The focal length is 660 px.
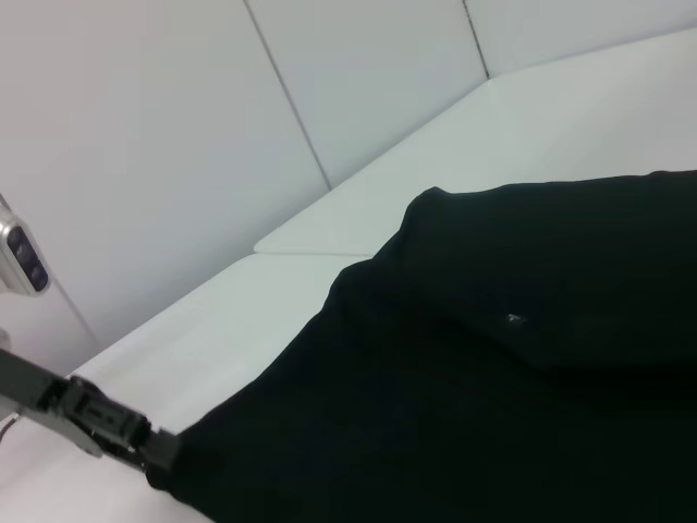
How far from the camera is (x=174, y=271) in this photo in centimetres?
86.1

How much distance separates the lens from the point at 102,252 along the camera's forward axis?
0.810m

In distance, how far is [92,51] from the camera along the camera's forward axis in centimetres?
78.5

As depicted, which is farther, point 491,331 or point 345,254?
point 345,254

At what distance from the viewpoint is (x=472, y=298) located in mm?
486

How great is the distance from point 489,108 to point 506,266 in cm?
55.6

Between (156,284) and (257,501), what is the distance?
0.509 metres

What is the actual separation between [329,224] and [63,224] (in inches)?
12.33

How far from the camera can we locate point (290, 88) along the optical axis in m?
0.939

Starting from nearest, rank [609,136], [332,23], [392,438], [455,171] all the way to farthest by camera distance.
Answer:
[392,438]
[609,136]
[455,171]
[332,23]

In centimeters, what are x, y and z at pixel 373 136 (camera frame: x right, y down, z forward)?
(2.9, -19.8, 102.7)

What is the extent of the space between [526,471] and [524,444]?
1.9 cm

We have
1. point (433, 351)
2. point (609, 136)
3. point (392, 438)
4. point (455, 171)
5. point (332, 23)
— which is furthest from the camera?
point (332, 23)

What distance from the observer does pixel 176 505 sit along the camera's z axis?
430mm

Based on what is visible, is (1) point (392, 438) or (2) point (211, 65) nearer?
(1) point (392, 438)

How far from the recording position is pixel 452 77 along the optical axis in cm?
111.4

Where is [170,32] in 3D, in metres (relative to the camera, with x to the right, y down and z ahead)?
(-0.231, -0.291, 0.836)

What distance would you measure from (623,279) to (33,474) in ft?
1.616

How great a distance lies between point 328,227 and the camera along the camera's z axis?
2.696 feet

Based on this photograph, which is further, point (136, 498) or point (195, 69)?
point (195, 69)

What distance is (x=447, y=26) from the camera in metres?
1.099

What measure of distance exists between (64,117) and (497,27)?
69.1cm

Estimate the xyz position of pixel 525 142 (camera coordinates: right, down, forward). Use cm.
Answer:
(20.3, -14.4, 78.7)
